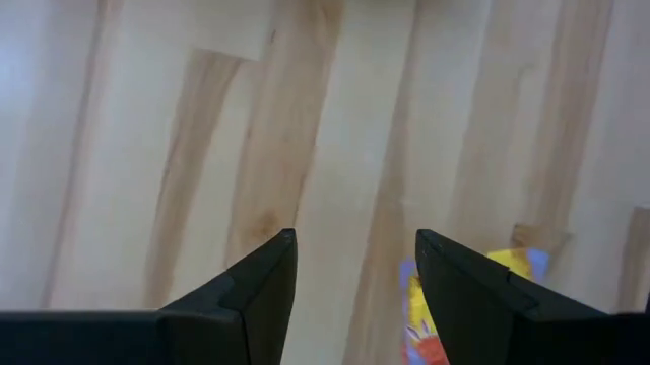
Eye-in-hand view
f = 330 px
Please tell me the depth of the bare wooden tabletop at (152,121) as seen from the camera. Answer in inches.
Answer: 7.9 in, roughly.
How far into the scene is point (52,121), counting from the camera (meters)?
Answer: The depth is 0.197 m.
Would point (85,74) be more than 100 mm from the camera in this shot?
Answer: Yes
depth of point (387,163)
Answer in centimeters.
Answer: Looks like 20.6 cm.
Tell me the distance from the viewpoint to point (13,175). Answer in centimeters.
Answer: Maybe 19.7 cm.
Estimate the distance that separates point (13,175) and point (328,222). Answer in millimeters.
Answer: Around 193 mm.
